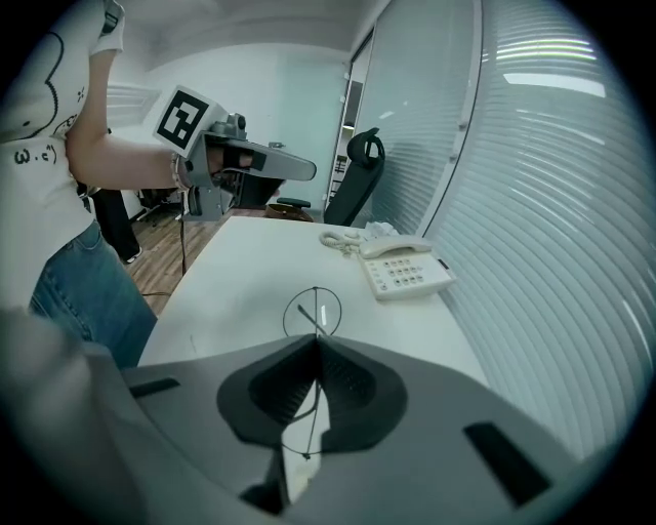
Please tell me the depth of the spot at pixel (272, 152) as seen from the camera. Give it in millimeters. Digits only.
135
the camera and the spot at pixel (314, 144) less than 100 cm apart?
Nope
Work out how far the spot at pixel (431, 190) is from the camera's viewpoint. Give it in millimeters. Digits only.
427
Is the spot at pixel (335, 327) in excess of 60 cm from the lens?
Nope
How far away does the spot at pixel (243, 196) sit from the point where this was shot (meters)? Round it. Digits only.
0.19
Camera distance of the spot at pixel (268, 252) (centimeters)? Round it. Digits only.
37
